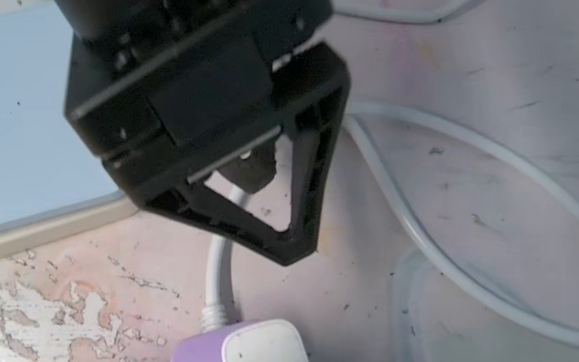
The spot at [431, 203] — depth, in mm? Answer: 283 mm.
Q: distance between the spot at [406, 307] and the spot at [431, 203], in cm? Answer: 5.8 cm.
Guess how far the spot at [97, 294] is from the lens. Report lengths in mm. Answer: 226 mm.
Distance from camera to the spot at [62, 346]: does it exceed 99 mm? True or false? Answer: True.
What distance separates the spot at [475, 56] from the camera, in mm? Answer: 329 mm.
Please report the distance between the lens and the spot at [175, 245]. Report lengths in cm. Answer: 24.5 cm.
